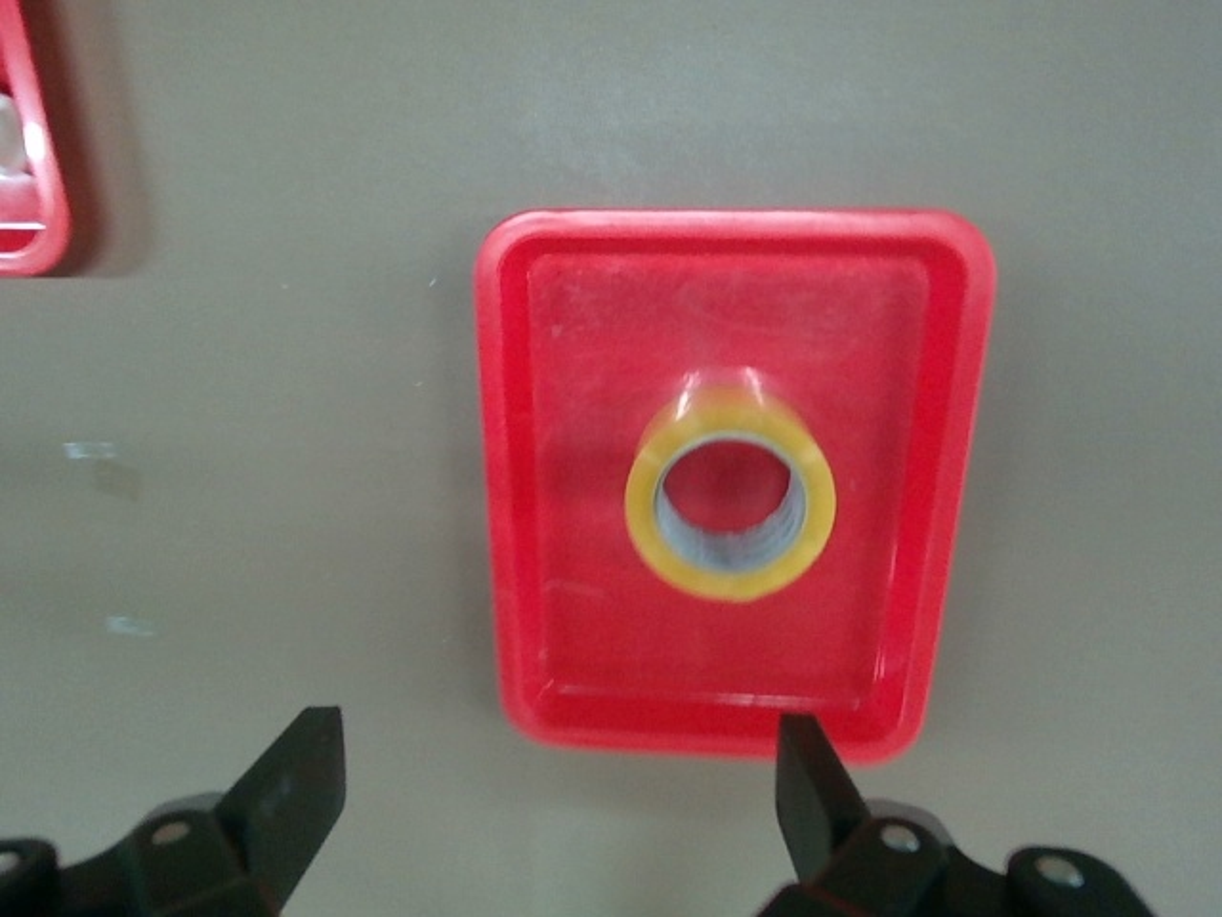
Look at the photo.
Q: Tell me how wide the tray is.
(A) 264 mm
(B) 138 mm
A: (A) 264 mm
Q: Camera distance of the tape?
(A) 448 mm
(B) 1923 mm
(C) 928 mm
A: (A) 448 mm
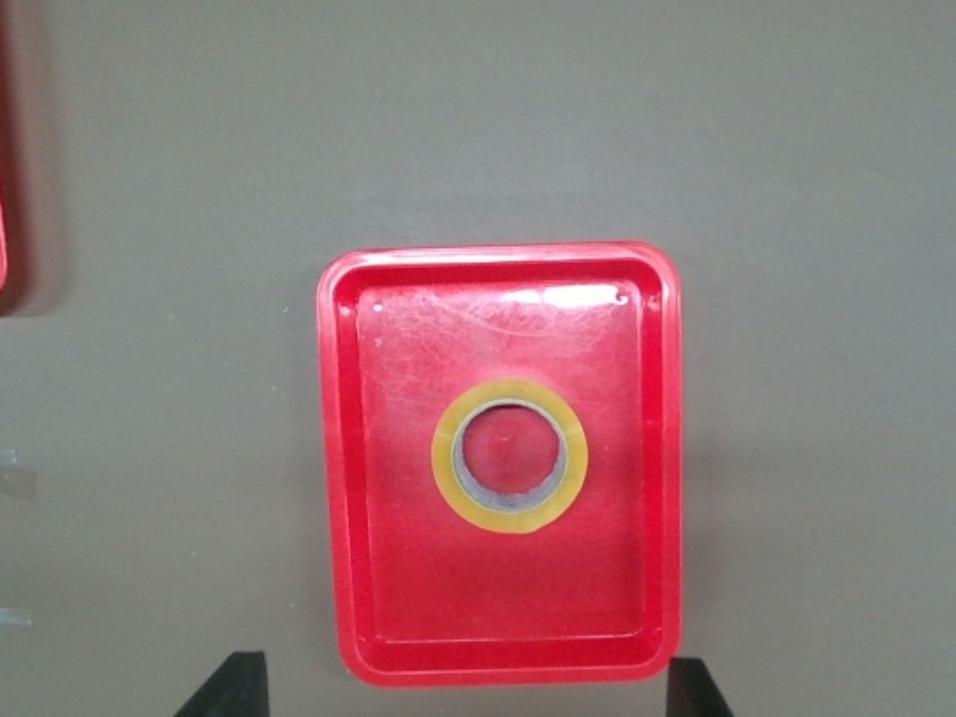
Q: Camera distance of the tray?
(A) 306 mm
(B) 546 mm
A: (B) 546 mm
